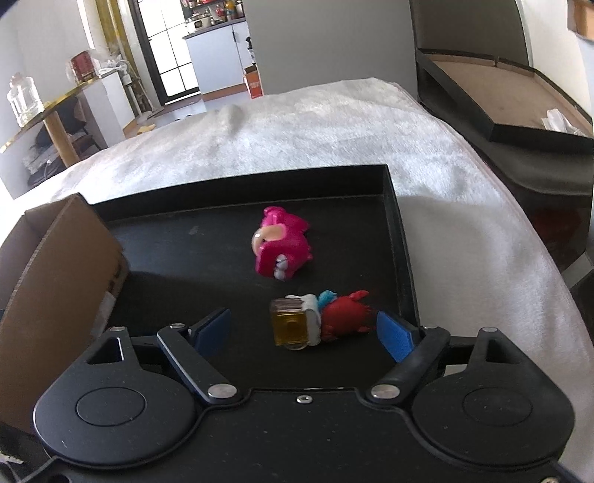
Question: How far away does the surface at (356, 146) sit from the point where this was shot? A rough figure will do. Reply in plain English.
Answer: The z-distance from the camera to the surface at (356, 146) is 33 cm.

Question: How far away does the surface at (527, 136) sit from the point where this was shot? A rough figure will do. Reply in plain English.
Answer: The z-distance from the camera to the surface at (527, 136) is 29 cm.

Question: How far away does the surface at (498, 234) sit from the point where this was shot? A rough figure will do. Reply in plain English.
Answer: The z-distance from the camera to the surface at (498, 234) is 19 cm.

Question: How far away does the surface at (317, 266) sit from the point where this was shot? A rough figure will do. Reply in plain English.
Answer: The z-distance from the camera to the surface at (317, 266) is 20 cm.

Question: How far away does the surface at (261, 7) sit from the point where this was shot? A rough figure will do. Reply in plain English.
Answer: The z-distance from the camera to the surface at (261, 7) is 98 cm.

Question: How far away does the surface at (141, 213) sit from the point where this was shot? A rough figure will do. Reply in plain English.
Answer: The z-distance from the camera to the surface at (141, 213) is 29 cm.

